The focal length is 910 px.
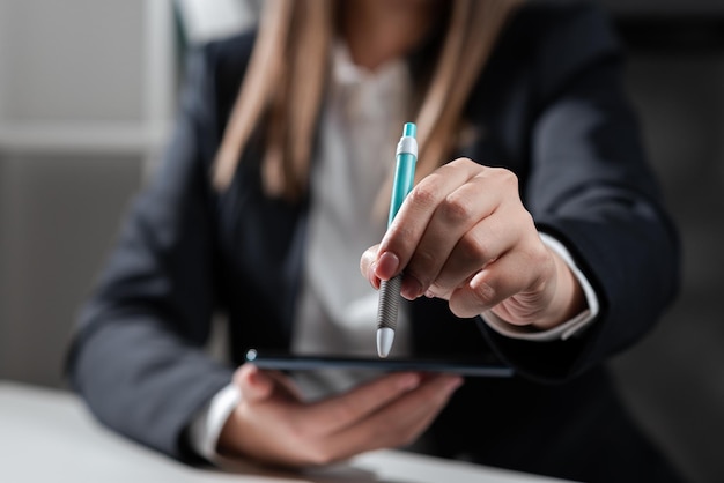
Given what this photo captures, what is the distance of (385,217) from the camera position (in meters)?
0.78

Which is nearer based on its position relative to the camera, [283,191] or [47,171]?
[283,191]

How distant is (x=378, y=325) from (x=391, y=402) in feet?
0.68

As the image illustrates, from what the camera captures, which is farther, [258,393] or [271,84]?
[271,84]

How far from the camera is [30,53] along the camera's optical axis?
4.75 ft

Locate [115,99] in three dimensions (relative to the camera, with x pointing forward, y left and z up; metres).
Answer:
(1.43, 0.39, 0.22)

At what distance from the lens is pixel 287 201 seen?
0.83 metres

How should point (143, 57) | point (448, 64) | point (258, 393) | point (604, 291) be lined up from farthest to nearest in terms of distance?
1. point (143, 57)
2. point (448, 64)
3. point (258, 393)
4. point (604, 291)

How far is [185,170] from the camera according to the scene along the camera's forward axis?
880 mm

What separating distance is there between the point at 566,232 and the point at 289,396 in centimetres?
22

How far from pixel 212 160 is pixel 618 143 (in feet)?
1.30

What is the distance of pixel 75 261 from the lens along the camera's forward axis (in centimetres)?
143

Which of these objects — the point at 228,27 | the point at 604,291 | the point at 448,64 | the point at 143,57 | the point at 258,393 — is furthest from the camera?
the point at 143,57

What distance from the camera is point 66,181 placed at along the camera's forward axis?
56.7 inches

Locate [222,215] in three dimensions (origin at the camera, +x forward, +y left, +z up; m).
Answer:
(0.87, 0.13, 0.02)

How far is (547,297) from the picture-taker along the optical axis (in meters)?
0.44

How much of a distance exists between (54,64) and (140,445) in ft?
3.20

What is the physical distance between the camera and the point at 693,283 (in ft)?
3.09

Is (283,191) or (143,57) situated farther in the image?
(143,57)

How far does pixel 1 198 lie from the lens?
145 cm

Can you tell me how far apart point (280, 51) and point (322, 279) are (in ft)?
0.76

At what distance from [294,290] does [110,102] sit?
2.48ft

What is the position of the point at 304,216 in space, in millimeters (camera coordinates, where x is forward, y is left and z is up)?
(821, 52, 23)
